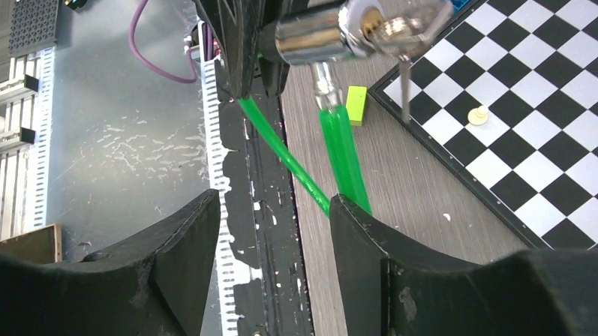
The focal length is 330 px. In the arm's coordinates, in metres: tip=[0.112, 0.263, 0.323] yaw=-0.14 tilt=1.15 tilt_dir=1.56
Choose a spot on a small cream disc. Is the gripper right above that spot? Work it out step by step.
Small cream disc: at (477, 115)
Where the gripper would land: (341, 223)
Offset right in the picture ≈ 0.173 m
Offset up in the picture ≈ 0.128 m
Picture right, in the arm's axes = (cos(yaw), sin(yaw)) = (cos(-0.14), sin(-0.14)) = (0.990, -0.140)
Picture up, in the arm's axes = (-sin(yaw), cos(yaw)) = (0.140, 0.990)
Move = offset right × picture right + offset up × picture up = 0.173 × (0.990, -0.140) + 0.128 × (0.140, 0.990) = (0.189, 0.102) m
Target = tip + move = (0.112, 0.263) + (0.189, 0.102) = (0.301, 0.365) m
Distance to move = √(0.189² + 0.102²) = 0.215 m
Lined up (within 0.02 m)? 0.215 ≥ 0.02, so no
